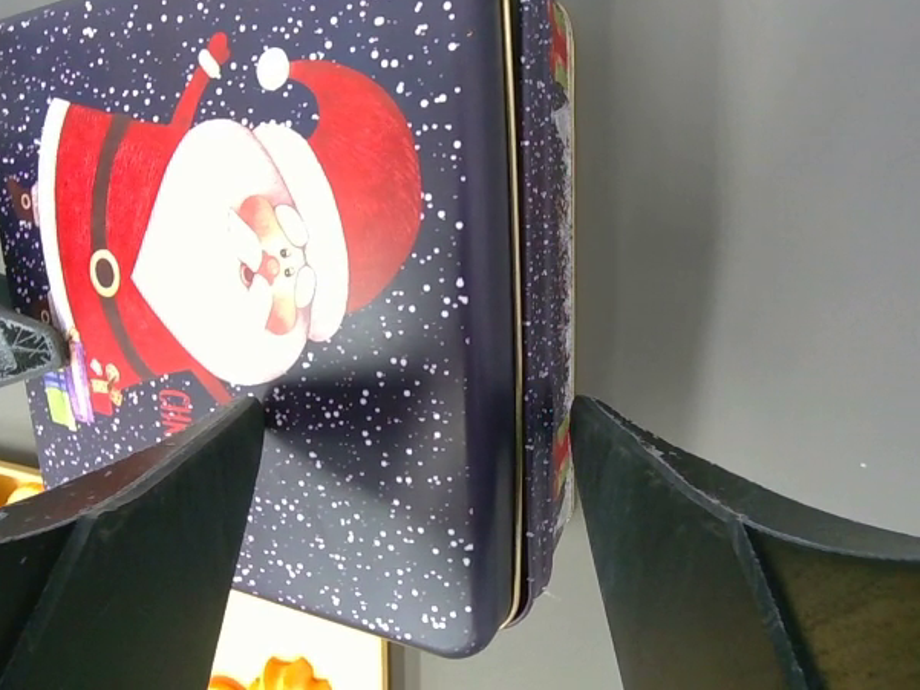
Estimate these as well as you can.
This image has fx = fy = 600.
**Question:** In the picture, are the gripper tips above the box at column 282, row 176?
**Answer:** No.

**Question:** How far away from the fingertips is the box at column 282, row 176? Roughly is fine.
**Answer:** 0.06 m away.

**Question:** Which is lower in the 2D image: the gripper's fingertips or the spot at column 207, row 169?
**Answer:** In the 2D image, the gripper's fingertips appear lower than the spot at column 207, row 169.

